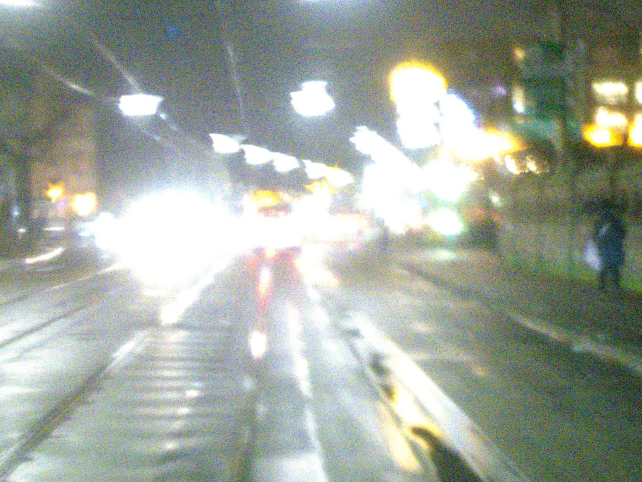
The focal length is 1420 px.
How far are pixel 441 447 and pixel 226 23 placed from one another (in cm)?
2678

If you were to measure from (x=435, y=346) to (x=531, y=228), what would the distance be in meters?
19.5

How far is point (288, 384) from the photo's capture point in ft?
44.1

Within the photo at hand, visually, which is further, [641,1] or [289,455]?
[641,1]

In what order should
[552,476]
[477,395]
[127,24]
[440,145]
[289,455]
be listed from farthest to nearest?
[440,145]
[127,24]
[477,395]
[289,455]
[552,476]

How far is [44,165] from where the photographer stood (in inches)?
2329

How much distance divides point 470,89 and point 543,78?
26.0 m

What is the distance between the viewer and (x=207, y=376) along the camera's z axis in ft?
47.1

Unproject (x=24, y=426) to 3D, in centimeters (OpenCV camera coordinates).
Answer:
(-224, 139, 1067)

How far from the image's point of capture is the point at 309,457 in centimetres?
933

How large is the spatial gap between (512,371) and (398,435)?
4.91 metres

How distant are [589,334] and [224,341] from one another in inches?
190

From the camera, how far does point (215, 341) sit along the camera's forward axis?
58.5ft

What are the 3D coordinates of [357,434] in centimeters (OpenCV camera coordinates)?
(27, 141, 1042)

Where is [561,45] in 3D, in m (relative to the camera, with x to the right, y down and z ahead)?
(5.47, -4.41, 32.38)

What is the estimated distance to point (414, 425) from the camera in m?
10.8

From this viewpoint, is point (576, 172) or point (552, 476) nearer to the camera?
point (552, 476)

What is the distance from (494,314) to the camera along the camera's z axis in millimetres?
25061

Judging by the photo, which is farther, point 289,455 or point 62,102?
point 62,102

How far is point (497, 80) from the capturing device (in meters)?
58.1

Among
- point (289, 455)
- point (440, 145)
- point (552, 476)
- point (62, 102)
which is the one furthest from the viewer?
point (440, 145)

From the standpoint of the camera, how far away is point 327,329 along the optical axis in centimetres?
1998

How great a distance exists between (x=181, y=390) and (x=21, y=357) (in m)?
3.96
